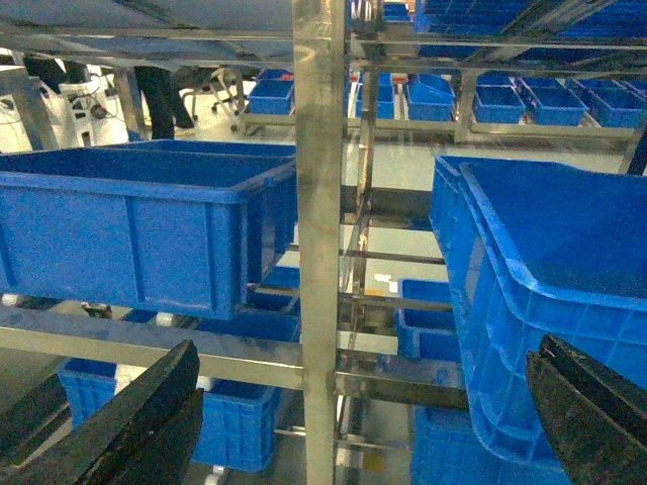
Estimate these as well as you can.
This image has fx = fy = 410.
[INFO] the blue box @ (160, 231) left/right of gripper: Left.
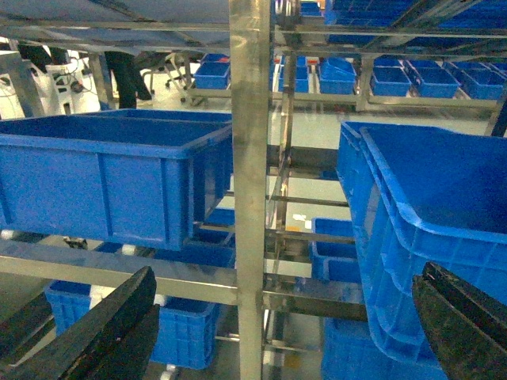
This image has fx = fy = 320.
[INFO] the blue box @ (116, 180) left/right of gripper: Left.
